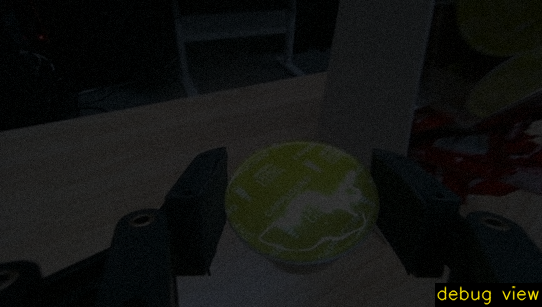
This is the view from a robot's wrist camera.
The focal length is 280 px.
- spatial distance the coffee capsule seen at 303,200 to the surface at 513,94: 14.1cm
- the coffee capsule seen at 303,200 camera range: 8.5cm
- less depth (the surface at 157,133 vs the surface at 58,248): the surface at 58,248
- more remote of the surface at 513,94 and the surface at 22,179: the surface at 22,179
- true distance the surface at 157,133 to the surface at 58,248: 16.7cm
